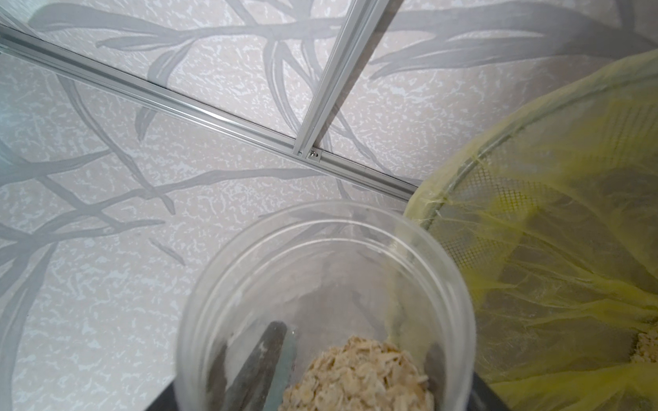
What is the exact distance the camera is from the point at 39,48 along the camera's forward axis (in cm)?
44.4

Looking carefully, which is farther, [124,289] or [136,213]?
[136,213]

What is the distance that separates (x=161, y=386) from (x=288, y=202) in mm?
350

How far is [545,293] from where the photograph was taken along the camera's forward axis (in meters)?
0.249

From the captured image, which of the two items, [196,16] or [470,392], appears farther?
[196,16]

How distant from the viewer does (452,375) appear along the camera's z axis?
7.8 cm

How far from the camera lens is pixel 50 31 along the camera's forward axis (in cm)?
41.8

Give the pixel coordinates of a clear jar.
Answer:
[322, 271]

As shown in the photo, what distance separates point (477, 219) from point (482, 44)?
20.2 centimetres

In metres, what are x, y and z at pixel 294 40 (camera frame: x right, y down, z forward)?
(-0.046, -0.204, 0.344)

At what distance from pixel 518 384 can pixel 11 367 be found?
0.622 meters

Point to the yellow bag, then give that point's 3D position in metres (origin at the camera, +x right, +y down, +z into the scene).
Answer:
[568, 249], at (0.207, 0.035, 0.233)

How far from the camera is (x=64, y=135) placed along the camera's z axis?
1.469 ft

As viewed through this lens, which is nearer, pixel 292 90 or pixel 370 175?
pixel 292 90

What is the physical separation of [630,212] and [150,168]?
0.619 m

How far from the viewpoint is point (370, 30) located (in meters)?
0.273

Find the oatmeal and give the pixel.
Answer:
(356, 386)

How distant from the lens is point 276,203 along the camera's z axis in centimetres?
53.9

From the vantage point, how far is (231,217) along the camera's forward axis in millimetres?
506

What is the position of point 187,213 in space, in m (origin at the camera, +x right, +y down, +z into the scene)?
(-0.262, 0.013, 0.483)
